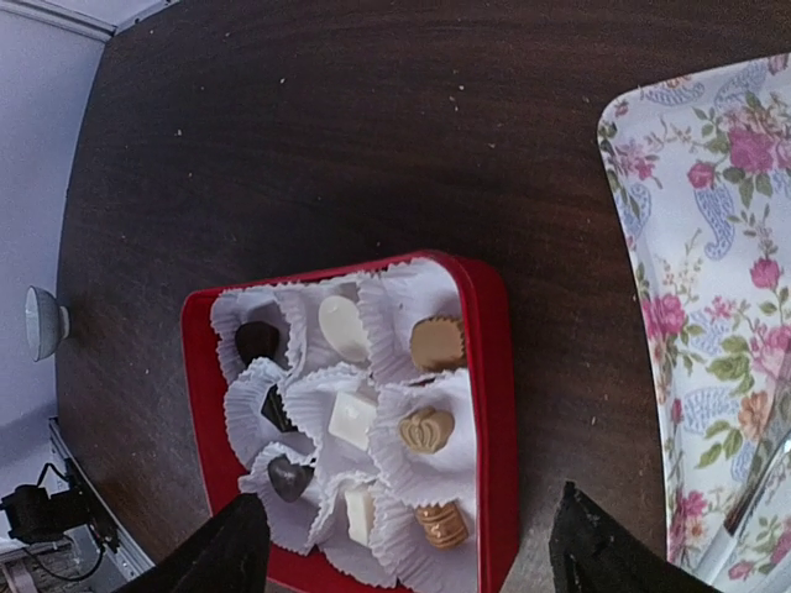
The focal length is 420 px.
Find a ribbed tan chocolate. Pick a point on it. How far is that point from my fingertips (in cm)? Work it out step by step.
Where the fingertips would meet: at (408, 517), depth ≈ 9.2 cm
Ribbed tan chocolate: at (438, 345), depth ≈ 19.7 cm
Forward = object depth - fingertip depth = 19.7 - 9.2 = 10.5 cm
Right of the fingertips ≈ 1.6 cm
Down from the fingertips ≈ -3.0 cm
Total distance = √(forward² + right² + down²) = √(10.5² + 1.6² + (-3.0)²) = 11.0 cm
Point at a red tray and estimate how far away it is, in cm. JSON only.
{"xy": [309, 573], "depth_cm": 21.5}
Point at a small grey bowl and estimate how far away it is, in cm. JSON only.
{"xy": [47, 321], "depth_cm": 44.3}
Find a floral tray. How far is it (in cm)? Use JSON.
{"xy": [696, 147], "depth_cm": 15.3}
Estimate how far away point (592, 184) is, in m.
0.18
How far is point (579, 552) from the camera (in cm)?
7.5
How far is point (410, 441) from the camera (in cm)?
20.8
